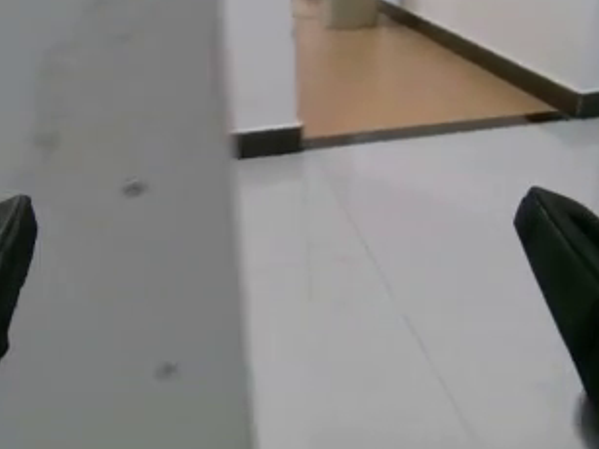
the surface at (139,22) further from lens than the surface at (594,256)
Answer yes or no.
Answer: yes
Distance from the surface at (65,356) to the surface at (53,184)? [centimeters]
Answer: 11.8
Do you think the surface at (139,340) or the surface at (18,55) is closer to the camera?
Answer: surface at (18,55)
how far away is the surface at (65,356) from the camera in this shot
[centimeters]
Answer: 39.7
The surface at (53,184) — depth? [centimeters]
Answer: 35.3
